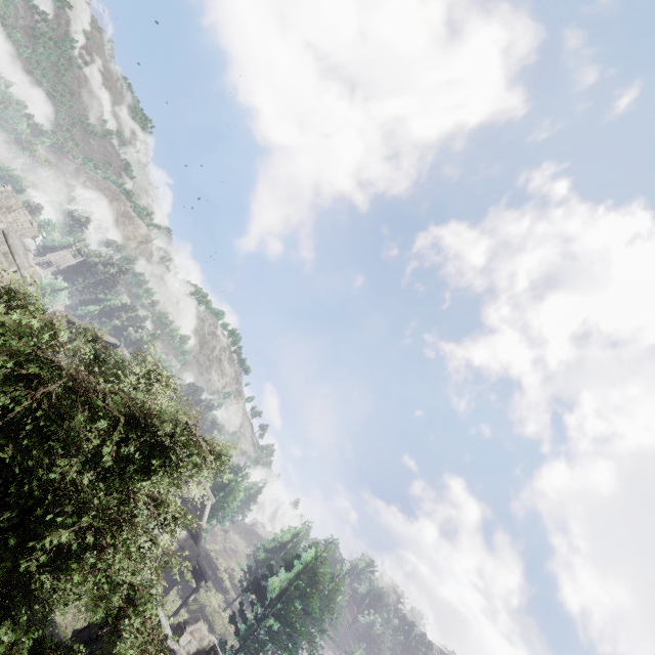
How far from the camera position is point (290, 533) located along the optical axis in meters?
39.3

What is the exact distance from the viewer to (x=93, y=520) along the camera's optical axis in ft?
16.7

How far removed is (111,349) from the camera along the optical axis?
9.44 m

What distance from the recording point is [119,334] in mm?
72625

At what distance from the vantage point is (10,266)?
15633 millimetres

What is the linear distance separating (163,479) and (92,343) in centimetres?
471

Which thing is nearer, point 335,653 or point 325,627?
point 325,627

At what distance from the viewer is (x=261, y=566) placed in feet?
122

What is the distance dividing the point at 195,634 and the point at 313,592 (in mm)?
11967

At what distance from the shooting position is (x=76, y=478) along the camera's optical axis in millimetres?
5535

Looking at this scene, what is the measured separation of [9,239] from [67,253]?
73.0m

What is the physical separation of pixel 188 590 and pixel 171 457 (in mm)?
34518

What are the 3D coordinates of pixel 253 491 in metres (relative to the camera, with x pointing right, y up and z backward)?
(-14.33, -31.72, -63.25)

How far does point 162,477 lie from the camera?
21.5 ft

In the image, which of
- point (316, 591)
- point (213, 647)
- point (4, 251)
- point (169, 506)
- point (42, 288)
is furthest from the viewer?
point (42, 288)

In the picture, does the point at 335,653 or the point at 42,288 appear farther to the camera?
the point at 335,653

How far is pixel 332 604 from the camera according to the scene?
2886 cm

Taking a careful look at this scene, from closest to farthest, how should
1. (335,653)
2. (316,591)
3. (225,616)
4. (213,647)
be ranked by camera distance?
(213,647) < (316,591) < (225,616) < (335,653)

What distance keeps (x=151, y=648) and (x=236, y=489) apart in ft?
112

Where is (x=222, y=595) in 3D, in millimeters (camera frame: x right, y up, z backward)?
(-12042, -30721, -37594)

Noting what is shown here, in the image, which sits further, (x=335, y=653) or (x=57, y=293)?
(x=335, y=653)

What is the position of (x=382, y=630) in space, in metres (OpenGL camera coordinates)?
(12.02, -66.60, -71.88)

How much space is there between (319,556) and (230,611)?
2351 centimetres
